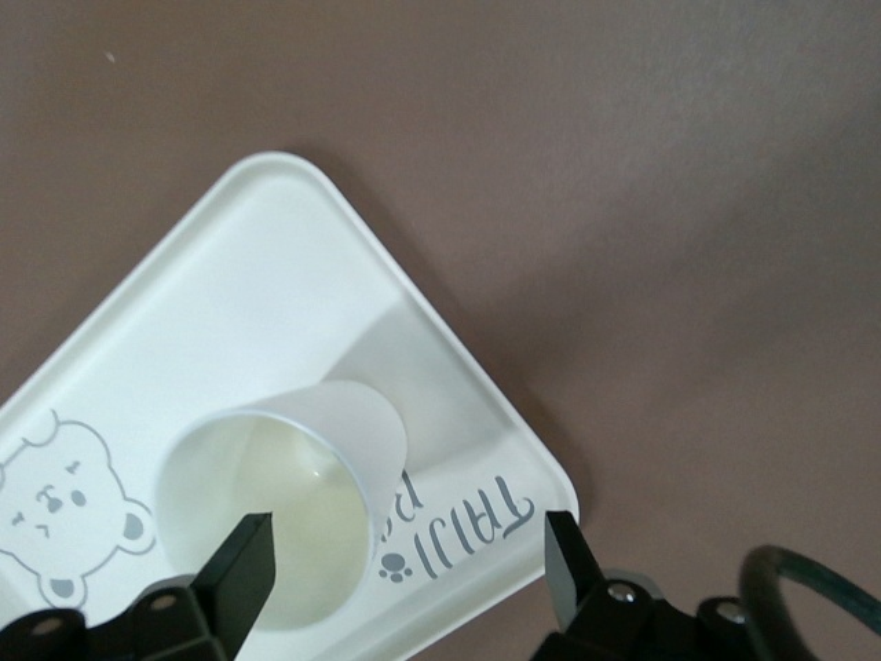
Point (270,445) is 2.9 centimeters above the table.
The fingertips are 7.9 centimeters off the table.
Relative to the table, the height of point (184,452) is 8.4 centimeters.
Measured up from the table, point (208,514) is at 7.4 centimeters.
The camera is 22.7 centimeters above the table.
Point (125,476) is 0.0 centimeters above the table.
